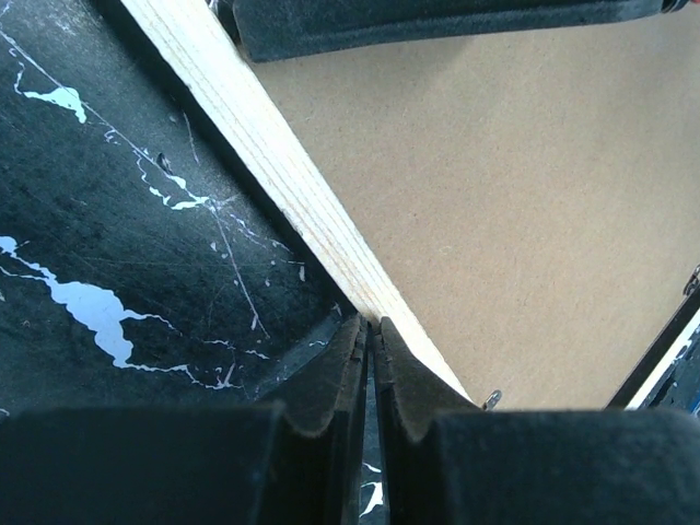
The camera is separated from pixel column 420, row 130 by 149 millimeters.
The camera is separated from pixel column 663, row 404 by 367 millimeters.
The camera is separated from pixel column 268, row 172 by 124 millimeters.
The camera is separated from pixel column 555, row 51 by 170 millimeters.
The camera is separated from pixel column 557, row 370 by 237 millimeters.
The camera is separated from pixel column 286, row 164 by 125 millimeters.
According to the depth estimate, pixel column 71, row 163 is 112 millimeters from the camera.
